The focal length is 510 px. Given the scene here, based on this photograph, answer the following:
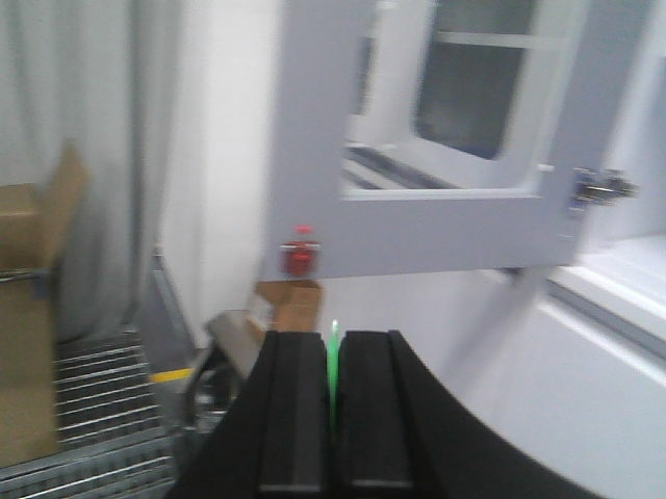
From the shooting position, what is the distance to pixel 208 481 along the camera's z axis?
2.64 inches

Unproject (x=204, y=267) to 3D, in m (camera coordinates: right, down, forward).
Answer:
(-0.411, 0.110, 1.676)

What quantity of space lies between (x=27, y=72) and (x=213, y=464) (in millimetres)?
1624

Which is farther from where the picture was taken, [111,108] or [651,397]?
[111,108]

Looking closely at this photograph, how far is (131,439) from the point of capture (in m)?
1.296

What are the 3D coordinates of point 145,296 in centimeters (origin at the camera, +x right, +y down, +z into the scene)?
(-62.5, 21.2, 174.2)

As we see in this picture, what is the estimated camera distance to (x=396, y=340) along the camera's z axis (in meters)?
0.113

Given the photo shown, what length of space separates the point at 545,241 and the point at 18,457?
1177 millimetres

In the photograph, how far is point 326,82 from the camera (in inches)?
19.42

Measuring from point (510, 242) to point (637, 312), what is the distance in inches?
6.55

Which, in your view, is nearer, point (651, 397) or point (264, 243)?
point (264, 243)

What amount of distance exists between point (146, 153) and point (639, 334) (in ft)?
4.488

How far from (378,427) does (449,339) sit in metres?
0.867

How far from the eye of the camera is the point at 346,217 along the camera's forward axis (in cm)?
55.3

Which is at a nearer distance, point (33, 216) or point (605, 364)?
point (605, 364)

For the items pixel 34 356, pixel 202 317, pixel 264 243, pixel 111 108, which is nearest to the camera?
pixel 264 243

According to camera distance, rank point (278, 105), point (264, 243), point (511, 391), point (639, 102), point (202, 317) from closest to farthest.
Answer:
1. point (278, 105)
2. point (264, 243)
3. point (639, 102)
4. point (511, 391)
5. point (202, 317)

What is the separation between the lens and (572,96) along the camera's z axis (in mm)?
611

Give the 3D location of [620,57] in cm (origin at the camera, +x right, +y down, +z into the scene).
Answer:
(34.1, -20.8, 61.0)

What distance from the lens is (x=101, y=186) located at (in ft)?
5.048

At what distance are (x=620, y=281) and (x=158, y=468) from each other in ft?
3.603

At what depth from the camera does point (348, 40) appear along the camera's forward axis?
1.594 feet

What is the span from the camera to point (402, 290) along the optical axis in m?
1.037
